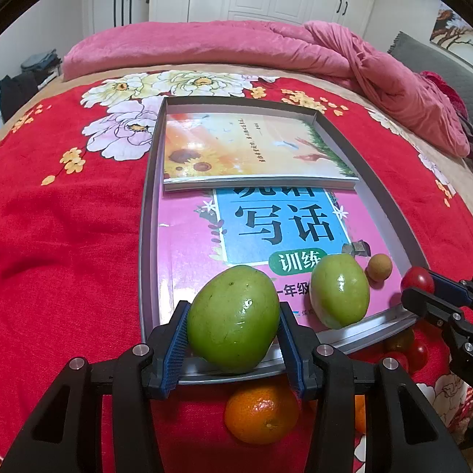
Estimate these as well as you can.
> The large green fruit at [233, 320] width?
About 42mm.
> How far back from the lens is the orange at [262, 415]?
About 91mm.
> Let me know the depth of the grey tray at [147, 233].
About 136mm.
